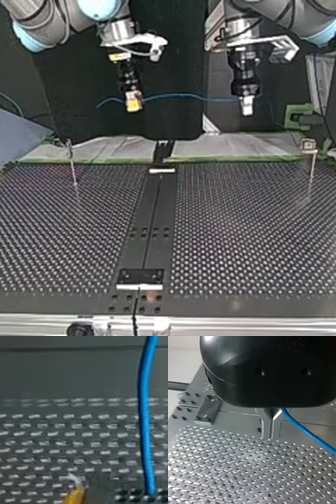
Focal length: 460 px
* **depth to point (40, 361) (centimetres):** 50.5
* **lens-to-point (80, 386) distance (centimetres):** 49.5
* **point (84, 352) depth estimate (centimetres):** 48.5
